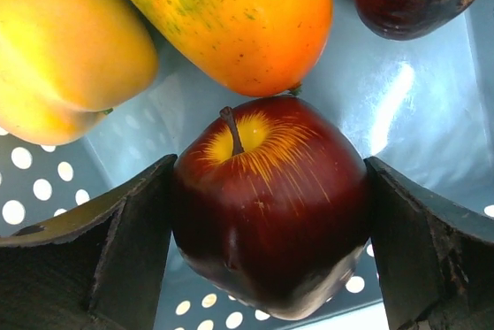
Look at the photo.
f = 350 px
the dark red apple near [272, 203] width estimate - 0.073 m.
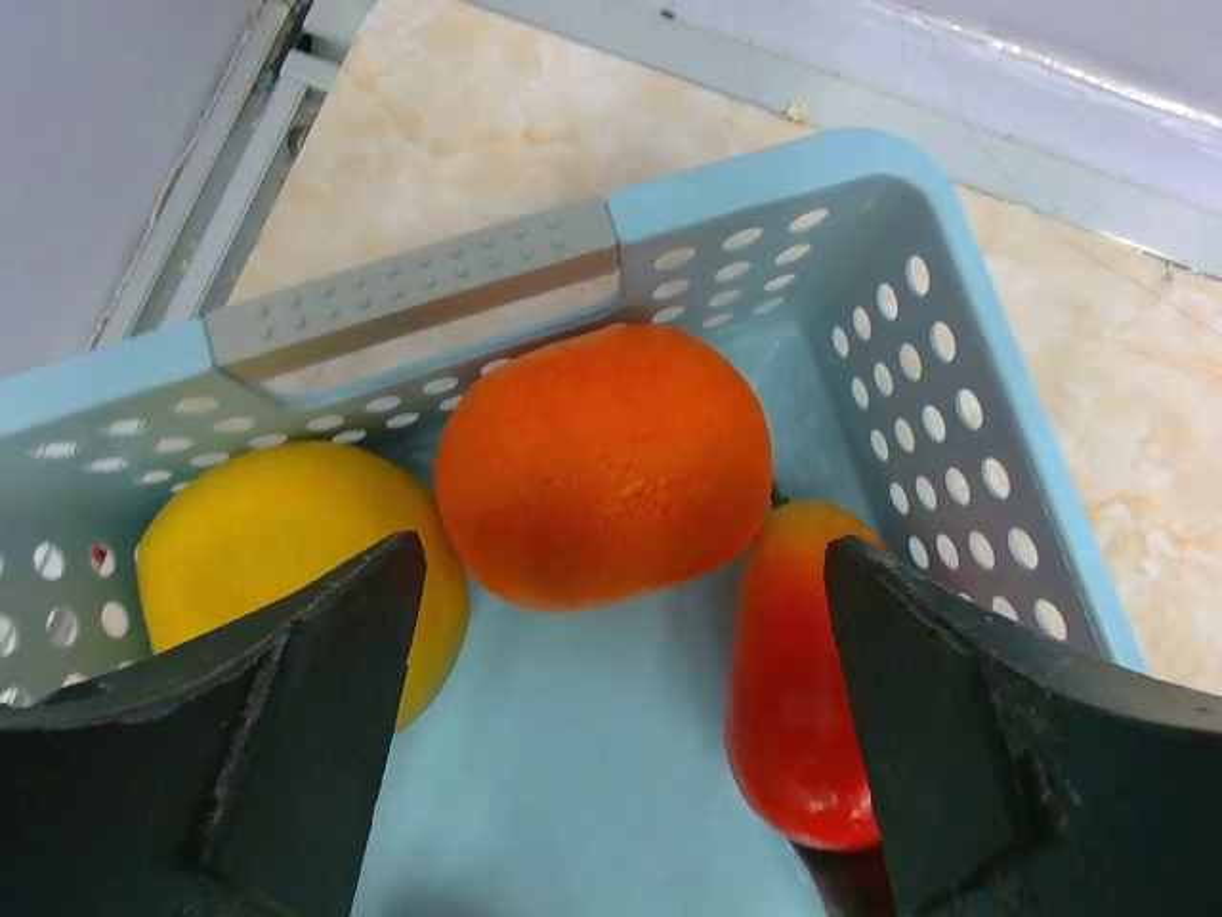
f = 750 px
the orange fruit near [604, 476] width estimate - 0.073 m.
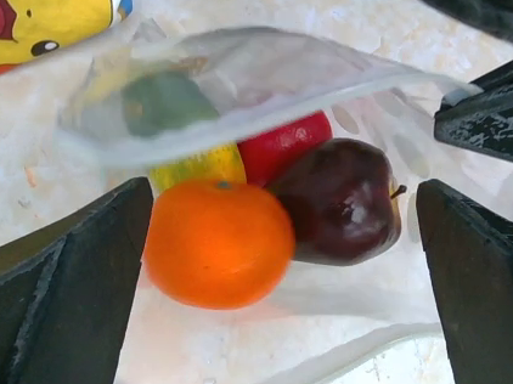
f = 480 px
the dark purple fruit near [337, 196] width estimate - 0.059 m.
